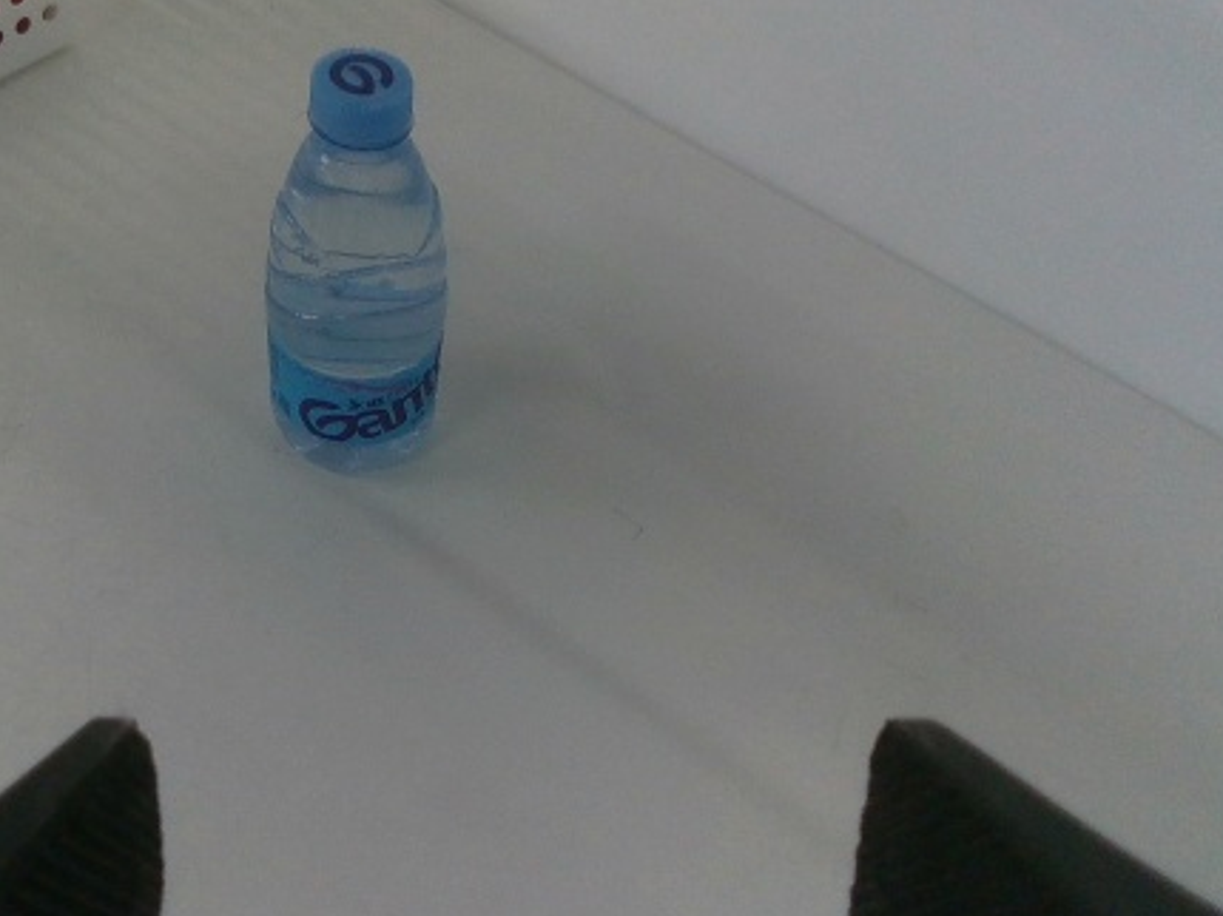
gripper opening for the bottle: 0.060 m.
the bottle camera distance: 0.422 m.
